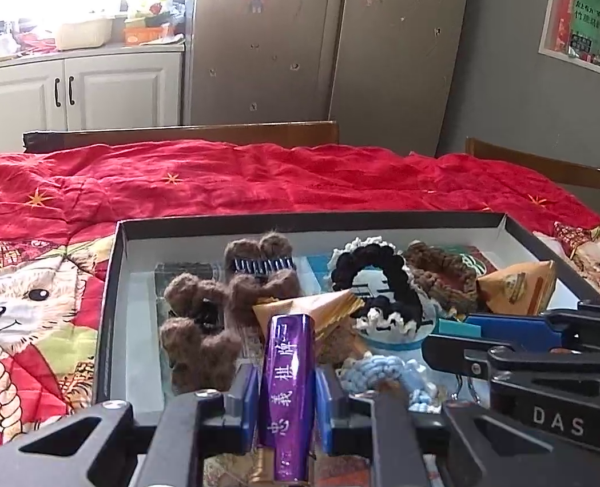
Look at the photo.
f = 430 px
Please compute the straight-line distance between pixel (38, 465) and pixel (386, 63). (Unit: metres)
1.458
Please compute the straight-line distance between pixel (76, 403) and pixel (101, 272). (Unit: metres)
0.114
Please compute the straight-line distance between pixel (12, 468) and pixel (167, 231). (Unit: metres)
0.221
